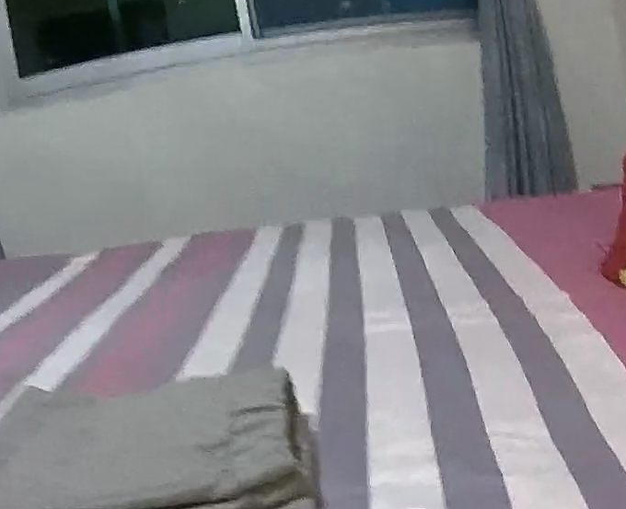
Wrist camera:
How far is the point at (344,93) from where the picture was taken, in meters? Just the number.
2.065

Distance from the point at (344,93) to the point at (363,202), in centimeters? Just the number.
34.2

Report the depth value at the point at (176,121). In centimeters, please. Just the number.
206.7

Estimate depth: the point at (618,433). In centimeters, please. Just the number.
50.9

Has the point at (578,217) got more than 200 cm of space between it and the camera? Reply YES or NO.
NO

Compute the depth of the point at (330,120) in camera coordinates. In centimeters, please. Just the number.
208.0

